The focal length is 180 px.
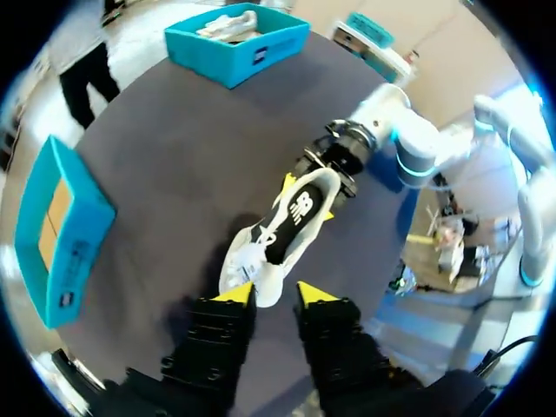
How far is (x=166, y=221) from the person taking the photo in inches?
12.40

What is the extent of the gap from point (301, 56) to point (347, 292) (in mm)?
757

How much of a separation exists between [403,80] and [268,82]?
1374 mm

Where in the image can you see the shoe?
[278,229]

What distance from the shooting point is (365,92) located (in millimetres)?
517

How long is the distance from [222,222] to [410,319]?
2.330 ft

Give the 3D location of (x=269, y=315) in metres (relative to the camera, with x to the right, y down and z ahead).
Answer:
(-0.014, 0.208, 0.330)

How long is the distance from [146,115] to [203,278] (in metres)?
0.422

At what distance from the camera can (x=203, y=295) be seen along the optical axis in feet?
1.015

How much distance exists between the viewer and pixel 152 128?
1.089ft

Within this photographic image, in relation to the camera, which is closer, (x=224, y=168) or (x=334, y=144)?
(x=334, y=144)

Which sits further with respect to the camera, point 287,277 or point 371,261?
point 371,261

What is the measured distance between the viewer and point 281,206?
0.282m

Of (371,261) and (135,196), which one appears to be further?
(371,261)

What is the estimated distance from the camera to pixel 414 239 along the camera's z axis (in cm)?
142.6

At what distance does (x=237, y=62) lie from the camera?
313 millimetres

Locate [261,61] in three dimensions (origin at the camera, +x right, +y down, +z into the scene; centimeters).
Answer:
(-4.1, -42.2, 38.1)

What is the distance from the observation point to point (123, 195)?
0.973 feet
